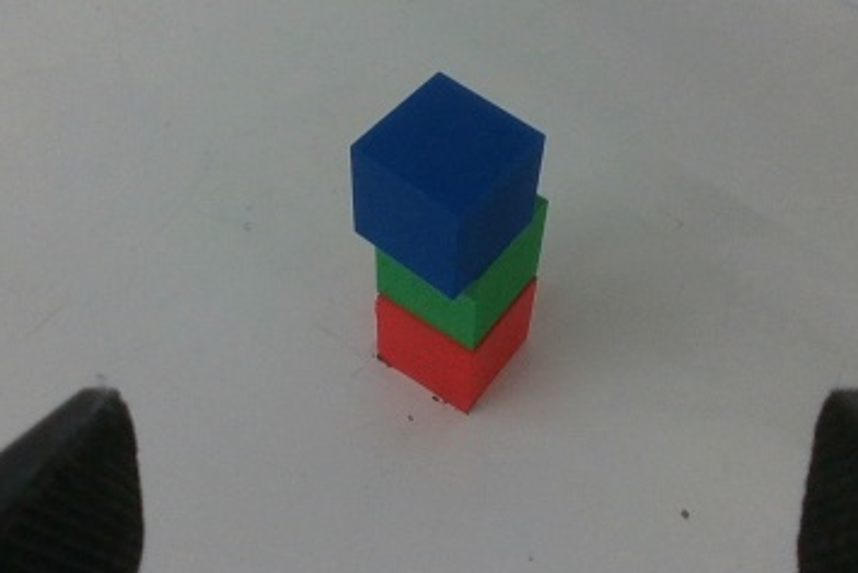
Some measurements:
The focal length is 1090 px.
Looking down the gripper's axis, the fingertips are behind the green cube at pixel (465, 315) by 10.9 in.
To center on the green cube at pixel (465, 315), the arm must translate right.
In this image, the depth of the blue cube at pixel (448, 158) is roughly 14.7 in.
